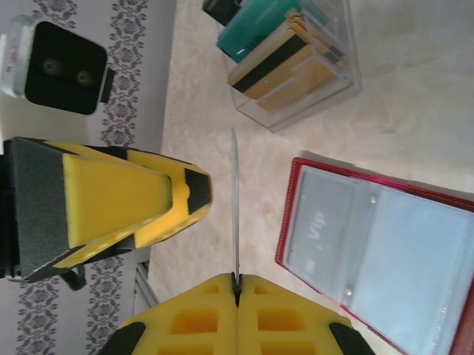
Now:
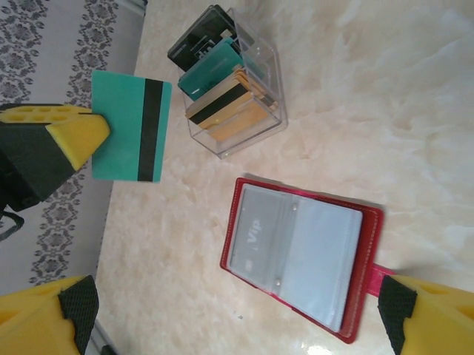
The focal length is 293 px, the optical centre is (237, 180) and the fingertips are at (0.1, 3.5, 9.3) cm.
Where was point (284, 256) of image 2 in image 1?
[357, 260]
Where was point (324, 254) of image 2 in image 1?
[418, 267]
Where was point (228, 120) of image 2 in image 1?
[281, 85]
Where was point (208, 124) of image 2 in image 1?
[256, 91]
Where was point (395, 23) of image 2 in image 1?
out of view
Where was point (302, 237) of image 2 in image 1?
[385, 241]
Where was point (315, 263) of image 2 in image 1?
[404, 277]
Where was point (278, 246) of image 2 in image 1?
[349, 248]
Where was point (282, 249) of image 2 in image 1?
[355, 252]
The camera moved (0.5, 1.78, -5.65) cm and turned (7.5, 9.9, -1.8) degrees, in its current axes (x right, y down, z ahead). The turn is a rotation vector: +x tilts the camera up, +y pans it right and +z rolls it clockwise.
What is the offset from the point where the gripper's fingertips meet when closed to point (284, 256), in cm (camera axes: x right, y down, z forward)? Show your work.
Same point in image 1: (357, 260)
Lens distortion: small
Corrected for the turn = (357, 260) rotated by (-7.5, -9.9, 1.8) degrees = (302, 300)
Parallax in y = 300 - 256 = 44 px
Pixels from centre = 300 - 180 = 120 px
Depth = (focal length * move down - pixels from centre * move ahead) / parallax = (293 * 1.78 - 120 * (-5.65)) / 44 = (521.54 - (-678)) / 44 = 1199.54 / 44 = 27.3 cm
Right of the camera = (x - centre x) * depth / focal length = (284 - 237) * 27.3 / 293 = 4.4 cm
Down from the camera = (y - centre y) * depth / focal length = (256 - 180) * 27.3 / 293 = 7.1 cm
From the fingertips = (right, down, depth) - fingertips = (4.4, 7.1, 27.3) - (0.1, 3.5, 9.3) = (4.3, 3.6, 18.0) cm
If I closed now, would that point be between the fingertips? no
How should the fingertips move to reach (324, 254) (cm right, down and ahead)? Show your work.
Same point in image 1: (418, 267)
Lens distortion: small
Corrected for the turn = (418, 267) rotated by (-7.5, -9.9, 1.8) degrees = (358, 306)
Parallax in y = 306 - 254 = 52 px
Pixels from centre = 306 - 180 = 126 px
Depth = (focal length * move down - pixels from centre * move ahead) / parallax = (293 * 1.78 - 126 * (-5.65)) / 52 = (521.54 - (-711.9)) / 52 = 1233.44 / 52 = 23.7 cm
Right of the camera = (x - centre x) * depth / focal length = (324 - 237) * 23.7 / 293 = 7.0 cm
Down from the camera = (y - centre y) * depth / focal length = (254 - 180) * 23.7 / 293 = 6.0 cm
From the fingertips = (right, down, depth) - fingertips = (7.0, 6.0, 23.7) - (0.1, 3.5, 9.3) = (6.9, 2.5, 14.4) cm
If I closed now, would that point be between the fingertips? no
